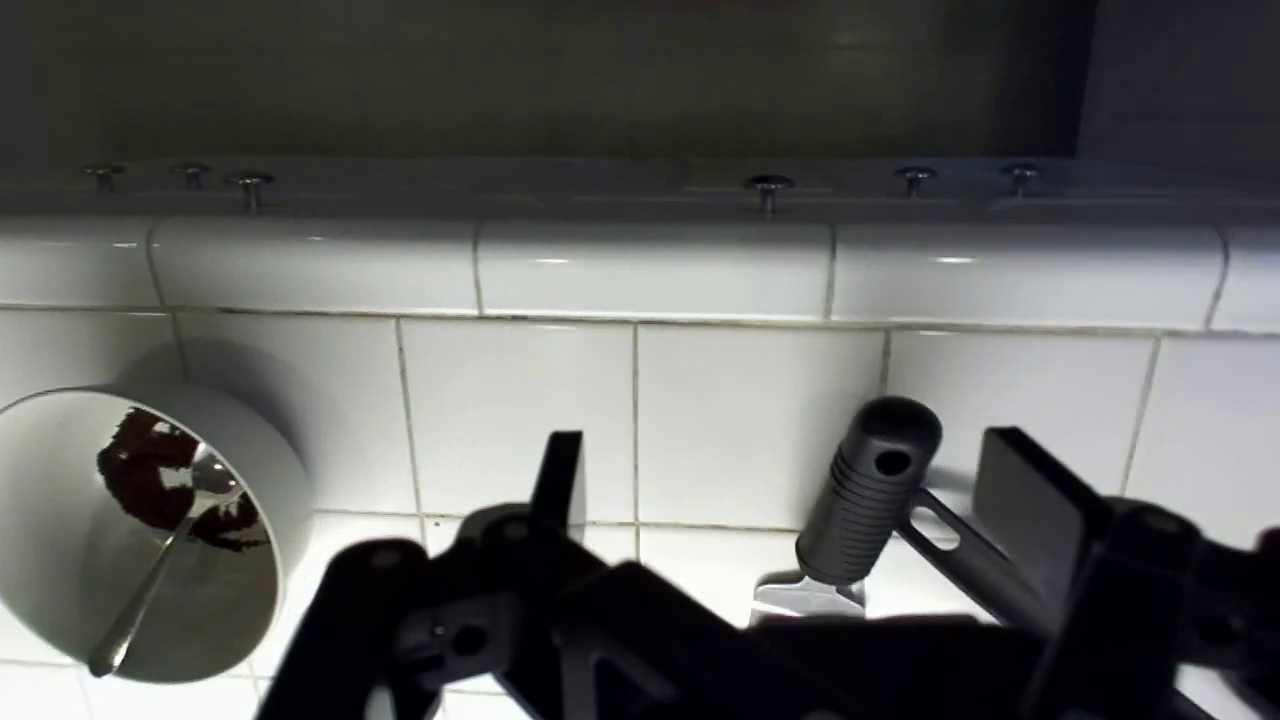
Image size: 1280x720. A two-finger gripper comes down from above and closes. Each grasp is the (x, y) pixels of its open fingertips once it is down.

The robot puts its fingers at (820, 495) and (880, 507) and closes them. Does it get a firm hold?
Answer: No

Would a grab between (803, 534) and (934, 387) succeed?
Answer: No

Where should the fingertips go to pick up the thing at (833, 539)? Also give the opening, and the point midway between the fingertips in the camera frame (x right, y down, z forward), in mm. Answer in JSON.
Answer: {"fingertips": [[780, 414], [950, 512]], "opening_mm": 88, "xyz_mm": [97, 44, 320]}

